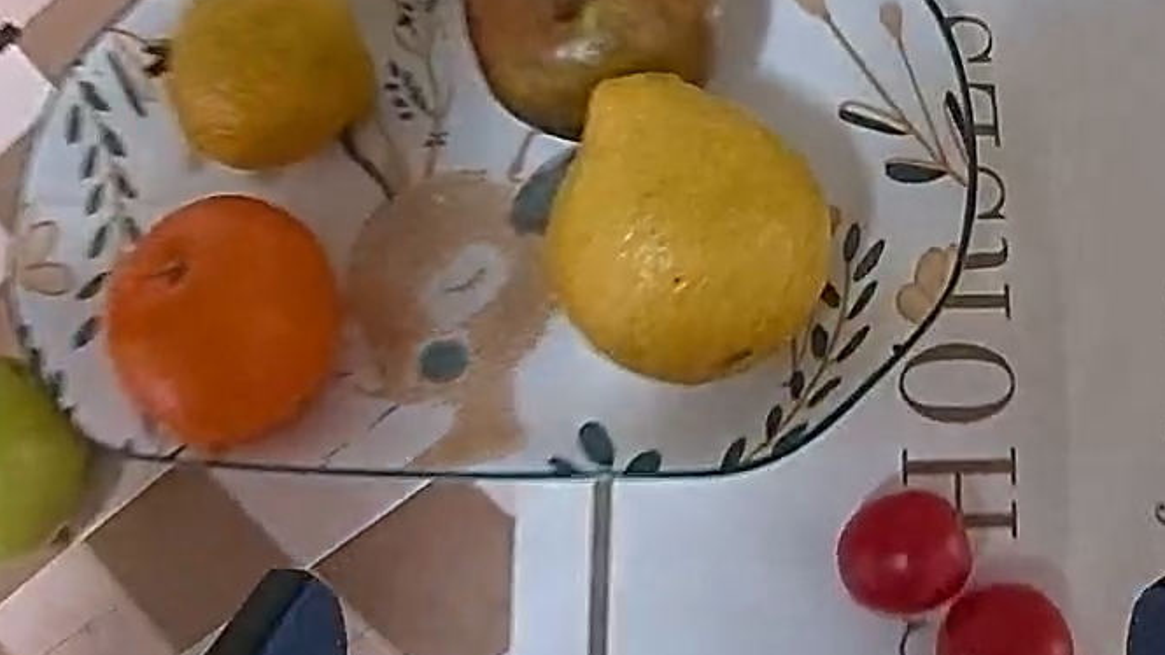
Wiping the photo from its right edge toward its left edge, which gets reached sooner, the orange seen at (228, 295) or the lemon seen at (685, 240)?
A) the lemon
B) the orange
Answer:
A) the lemon
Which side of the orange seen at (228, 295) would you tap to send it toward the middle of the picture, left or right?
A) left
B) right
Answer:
A) left
